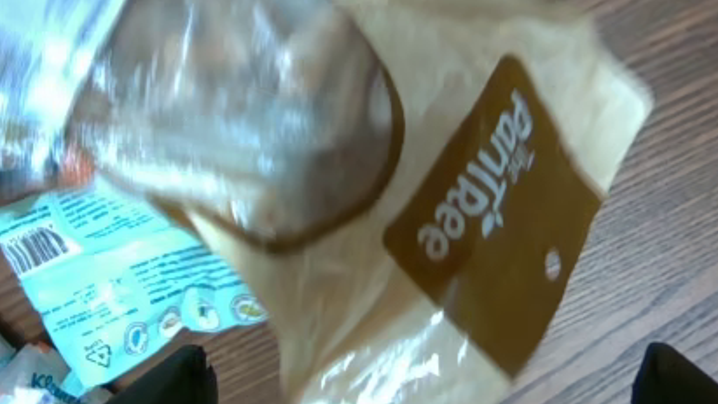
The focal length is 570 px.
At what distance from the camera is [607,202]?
8.40 inches

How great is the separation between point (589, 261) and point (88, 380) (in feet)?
0.666

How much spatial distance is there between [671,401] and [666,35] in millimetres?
161

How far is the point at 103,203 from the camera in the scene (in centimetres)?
20.3

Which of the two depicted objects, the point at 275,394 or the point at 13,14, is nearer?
the point at 13,14

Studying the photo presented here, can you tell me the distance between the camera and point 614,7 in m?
0.189

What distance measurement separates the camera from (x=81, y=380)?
23.0cm

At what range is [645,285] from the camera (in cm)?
22.4

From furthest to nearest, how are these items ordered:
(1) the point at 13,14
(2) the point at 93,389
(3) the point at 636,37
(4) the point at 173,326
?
(2) the point at 93,389, (4) the point at 173,326, (3) the point at 636,37, (1) the point at 13,14

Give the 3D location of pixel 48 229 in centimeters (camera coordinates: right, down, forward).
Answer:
(-11.1, 1.0, 20.9)

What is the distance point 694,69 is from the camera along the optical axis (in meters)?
0.194

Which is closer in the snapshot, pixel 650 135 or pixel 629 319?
pixel 650 135

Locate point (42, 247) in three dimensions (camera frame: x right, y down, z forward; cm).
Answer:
(-11.4, 1.6, 21.1)

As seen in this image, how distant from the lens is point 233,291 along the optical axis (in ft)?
0.680

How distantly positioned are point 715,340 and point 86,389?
25.9 cm

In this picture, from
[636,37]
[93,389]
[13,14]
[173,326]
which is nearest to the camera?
[13,14]

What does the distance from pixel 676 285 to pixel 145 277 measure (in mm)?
206

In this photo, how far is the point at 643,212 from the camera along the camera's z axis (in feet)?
0.701

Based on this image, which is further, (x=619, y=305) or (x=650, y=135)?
(x=619, y=305)

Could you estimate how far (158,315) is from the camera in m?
0.214

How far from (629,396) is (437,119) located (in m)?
0.170

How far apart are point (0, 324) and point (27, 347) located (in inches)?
0.73

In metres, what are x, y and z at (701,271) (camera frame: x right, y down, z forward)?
(0.138, 0.028, 0.220)
